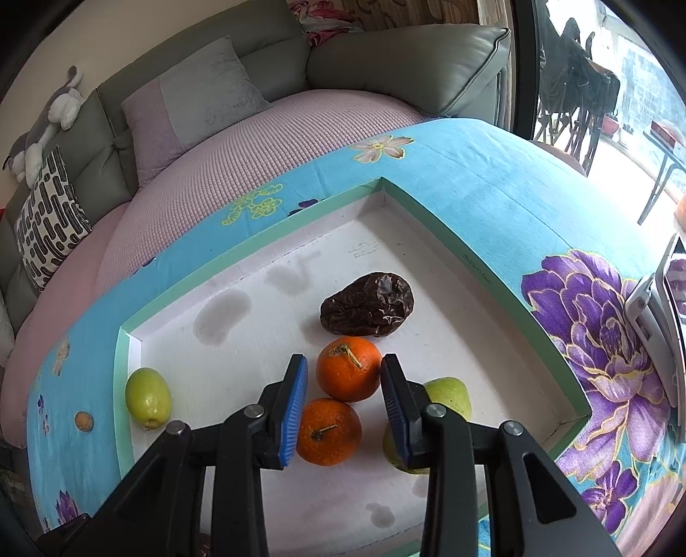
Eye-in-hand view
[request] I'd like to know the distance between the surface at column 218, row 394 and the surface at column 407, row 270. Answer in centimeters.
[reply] about 16.3 cm
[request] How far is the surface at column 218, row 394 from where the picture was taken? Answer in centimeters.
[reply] about 16.3 cm
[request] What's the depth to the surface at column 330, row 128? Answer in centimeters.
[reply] about 36.1 cm
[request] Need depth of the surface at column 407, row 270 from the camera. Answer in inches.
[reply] about 7.2 in
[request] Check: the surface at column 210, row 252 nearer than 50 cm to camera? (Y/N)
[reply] Y
